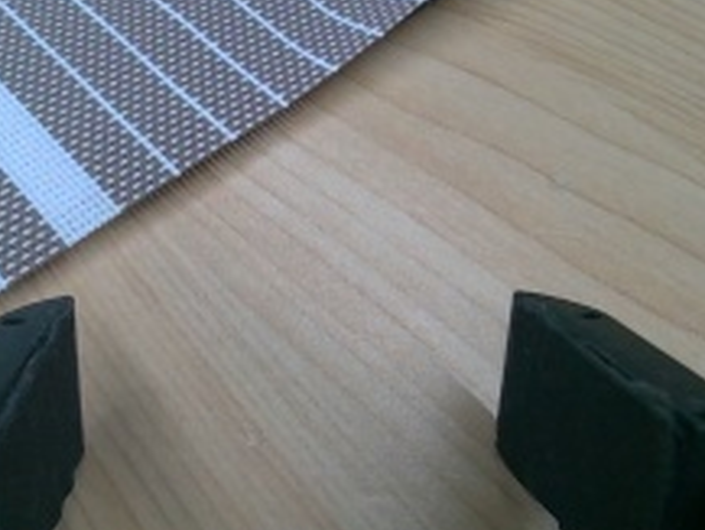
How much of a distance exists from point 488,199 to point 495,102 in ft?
0.081

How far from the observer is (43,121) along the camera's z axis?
0.128m

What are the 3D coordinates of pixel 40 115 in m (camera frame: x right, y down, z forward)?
(-0.060, -0.029, 0.129)

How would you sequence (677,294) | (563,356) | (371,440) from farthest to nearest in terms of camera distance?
1. (677,294)
2. (371,440)
3. (563,356)

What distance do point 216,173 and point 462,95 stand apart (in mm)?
53

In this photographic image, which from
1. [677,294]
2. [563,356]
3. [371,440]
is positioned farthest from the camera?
[677,294]

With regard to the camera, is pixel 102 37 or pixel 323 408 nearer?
pixel 323 408

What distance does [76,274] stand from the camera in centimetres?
11.2

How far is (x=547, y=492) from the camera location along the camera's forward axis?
0.090 m

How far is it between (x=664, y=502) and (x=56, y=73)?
0.125m

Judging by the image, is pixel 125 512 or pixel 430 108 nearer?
pixel 125 512

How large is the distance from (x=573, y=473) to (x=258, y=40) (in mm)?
105

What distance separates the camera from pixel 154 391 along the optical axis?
10.4 centimetres

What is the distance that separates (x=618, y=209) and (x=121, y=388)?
0.306 feet

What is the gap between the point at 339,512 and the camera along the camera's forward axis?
0.099 meters

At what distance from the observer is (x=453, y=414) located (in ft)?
0.361

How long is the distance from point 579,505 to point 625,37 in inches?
4.56

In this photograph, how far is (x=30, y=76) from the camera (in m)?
0.134

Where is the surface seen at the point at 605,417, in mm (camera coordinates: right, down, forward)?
(26, 16, 78)

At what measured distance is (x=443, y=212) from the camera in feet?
0.430

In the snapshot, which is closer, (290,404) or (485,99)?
(290,404)

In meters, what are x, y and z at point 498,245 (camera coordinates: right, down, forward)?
(0.024, -0.003, 0.129)

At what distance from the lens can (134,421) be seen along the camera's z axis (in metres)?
0.101
